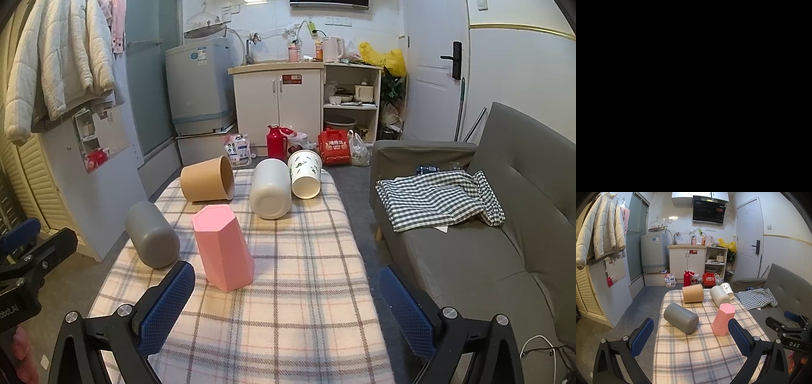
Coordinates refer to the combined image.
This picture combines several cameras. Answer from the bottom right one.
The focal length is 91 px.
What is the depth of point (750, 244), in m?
1.27
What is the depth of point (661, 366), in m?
0.17
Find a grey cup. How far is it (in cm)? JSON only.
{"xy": [681, 320], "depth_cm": 26.0}
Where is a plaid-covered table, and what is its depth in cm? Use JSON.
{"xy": [697, 351], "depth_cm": 22.1}
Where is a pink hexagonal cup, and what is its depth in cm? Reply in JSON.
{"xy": [722, 319], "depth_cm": 24.4}
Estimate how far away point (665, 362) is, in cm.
18.3
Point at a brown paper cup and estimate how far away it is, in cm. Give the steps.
Location: (693, 292)
Edges: (682, 294), (703, 292)
Size in pixels = √((703 - 682)² + (294 - 292)²) = 21 px
Actual size ≈ 9.1 cm
Distance from the camera = focal length · actual size / size in pixels = 91 · 9.1 / 21 = 39.4 cm
